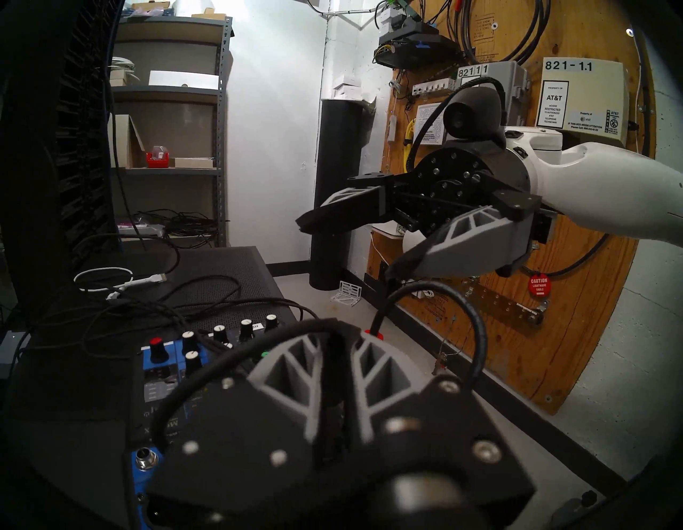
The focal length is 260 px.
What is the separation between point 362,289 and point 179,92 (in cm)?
150.9

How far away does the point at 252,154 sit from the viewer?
5.153ft

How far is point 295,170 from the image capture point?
1.740 meters

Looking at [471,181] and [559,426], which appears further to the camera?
[559,426]

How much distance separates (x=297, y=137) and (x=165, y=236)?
1.016 meters

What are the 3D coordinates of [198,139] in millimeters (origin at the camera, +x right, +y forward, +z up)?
(-827, 1403, 721)

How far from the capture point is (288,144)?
1655 mm

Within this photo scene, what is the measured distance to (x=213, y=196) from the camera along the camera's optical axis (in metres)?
1.535

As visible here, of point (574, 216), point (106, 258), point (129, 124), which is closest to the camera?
point (574, 216)

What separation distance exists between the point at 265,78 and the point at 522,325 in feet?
6.033

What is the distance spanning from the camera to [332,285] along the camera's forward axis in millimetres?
1861

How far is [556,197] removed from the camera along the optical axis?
0.220m

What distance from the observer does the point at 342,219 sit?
18.7cm

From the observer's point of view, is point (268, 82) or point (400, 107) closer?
point (400, 107)

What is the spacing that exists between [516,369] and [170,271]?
44.80 inches

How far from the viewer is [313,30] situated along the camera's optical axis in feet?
4.781

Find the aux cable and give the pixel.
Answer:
(240,307)

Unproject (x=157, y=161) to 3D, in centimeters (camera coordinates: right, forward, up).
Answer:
(-87.5, 112.1, 48.8)
